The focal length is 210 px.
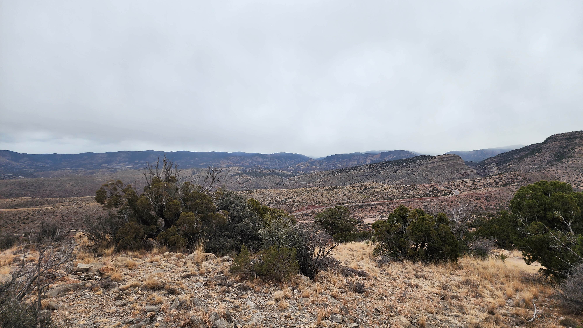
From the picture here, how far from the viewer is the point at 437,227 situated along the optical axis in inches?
371

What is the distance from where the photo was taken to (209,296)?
510cm

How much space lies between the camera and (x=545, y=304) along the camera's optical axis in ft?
17.3

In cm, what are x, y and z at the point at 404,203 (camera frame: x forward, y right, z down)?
(4403, 2340, 825)

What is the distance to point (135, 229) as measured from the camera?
8.66 meters

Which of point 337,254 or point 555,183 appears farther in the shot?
point 337,254

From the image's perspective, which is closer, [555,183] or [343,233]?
[555,183]

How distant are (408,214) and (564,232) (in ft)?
14.9

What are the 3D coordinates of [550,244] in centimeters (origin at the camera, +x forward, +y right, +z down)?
(606, 737, 230)

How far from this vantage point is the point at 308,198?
196 ft

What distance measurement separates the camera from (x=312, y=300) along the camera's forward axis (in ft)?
17.2

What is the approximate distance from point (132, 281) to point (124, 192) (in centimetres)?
579

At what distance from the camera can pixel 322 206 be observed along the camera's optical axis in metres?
52.4

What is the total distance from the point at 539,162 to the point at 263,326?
107346 millimetres

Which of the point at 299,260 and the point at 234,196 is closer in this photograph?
the point at 299,260

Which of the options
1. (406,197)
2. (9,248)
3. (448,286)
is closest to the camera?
(448,286)

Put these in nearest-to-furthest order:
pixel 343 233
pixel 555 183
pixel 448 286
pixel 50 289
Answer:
1. pixel 50 289
2. pixel 448 286
3. pixel 555 183
4. pixel 343 233

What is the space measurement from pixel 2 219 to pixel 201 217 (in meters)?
40.4

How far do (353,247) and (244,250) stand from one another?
9.24 meters

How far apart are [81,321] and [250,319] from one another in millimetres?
3033

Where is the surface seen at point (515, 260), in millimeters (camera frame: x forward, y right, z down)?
(9945, 10463, 4514)

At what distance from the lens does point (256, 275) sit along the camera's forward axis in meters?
6.41

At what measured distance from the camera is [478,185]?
188ft
